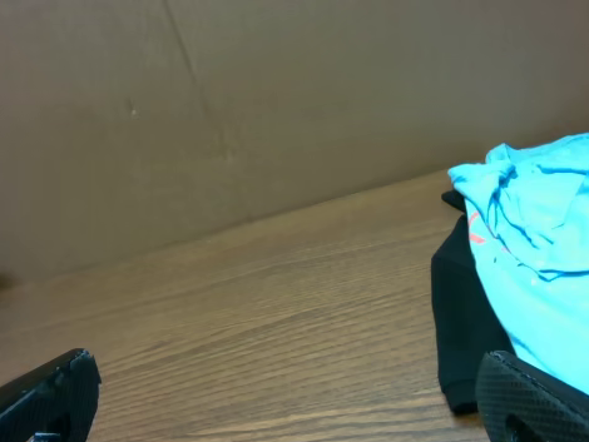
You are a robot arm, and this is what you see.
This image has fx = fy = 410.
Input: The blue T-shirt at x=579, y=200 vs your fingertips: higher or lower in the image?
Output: In the image, the blue T-shirt at x=579, y=200 appears higher than the fingertips.
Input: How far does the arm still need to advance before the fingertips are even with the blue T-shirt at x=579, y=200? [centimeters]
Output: About 28.7 centimeters along the axis.
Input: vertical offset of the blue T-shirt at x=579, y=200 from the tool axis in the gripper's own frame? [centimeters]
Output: It's 6.8 centimeters down.
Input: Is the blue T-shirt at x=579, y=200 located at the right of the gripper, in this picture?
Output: yes
